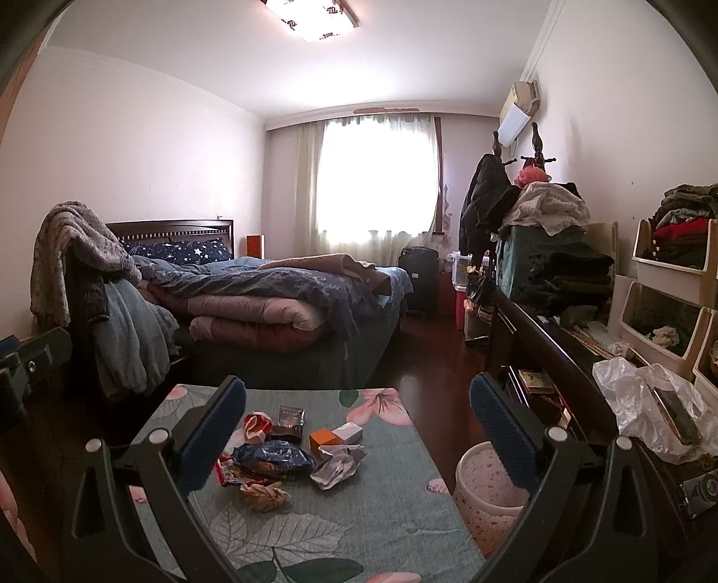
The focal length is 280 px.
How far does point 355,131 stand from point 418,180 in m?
1.05

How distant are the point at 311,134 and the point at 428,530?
3.97 meters

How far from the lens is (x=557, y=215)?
90.1cm

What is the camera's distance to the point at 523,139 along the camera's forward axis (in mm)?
2094

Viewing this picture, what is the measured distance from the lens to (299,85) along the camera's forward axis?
92.72 inches

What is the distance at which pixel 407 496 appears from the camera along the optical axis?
13.22 inches

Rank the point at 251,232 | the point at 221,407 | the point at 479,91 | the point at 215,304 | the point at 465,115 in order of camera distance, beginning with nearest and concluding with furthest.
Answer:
the point at 221,407 < the point at 215,304 < the point at 479,91 < the point at 465,115 < the point at 251,232

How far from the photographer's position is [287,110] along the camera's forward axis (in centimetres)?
300.1

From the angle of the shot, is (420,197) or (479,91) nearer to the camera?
(479,91)

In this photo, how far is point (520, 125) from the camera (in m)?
1.83

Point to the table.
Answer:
(382, 502)

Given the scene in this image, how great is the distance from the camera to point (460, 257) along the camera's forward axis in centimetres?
249.2

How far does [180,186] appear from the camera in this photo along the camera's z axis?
86.58 inches

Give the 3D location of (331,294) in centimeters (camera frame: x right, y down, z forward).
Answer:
(-8.9, -1.1, 82.7)

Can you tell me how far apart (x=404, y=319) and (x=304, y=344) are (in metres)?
2.21

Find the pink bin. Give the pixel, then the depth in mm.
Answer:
[487, 493], 545 mm

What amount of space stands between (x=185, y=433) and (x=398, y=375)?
1827mm

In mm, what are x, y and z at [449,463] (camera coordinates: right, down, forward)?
(385, 725, 1009)

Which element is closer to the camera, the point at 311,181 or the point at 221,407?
the point at 221,407
